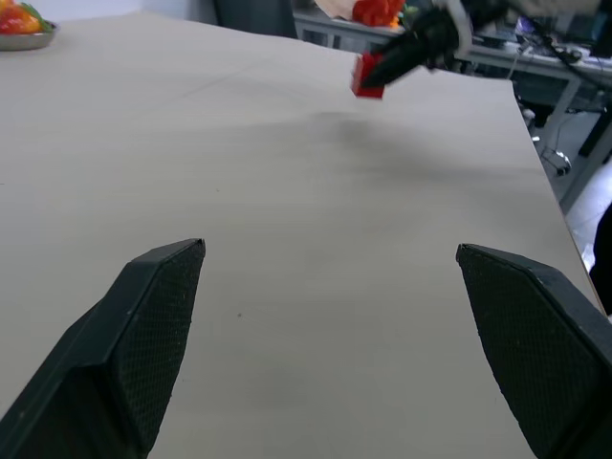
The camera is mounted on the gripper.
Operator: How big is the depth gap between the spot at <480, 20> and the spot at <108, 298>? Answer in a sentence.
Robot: Depth difference is 0.272 meters.
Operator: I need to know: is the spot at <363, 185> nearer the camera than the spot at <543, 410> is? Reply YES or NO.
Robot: NO
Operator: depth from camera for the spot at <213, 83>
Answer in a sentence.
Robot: The camera is 0.470 meters from the spot at <213, 83>.
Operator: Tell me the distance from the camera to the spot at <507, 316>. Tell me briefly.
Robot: Around 0.078 meters.
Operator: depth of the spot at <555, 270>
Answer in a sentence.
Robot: It's about 0.074 meters away.
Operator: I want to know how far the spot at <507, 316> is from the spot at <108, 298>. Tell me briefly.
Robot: 0.078 meters or so.
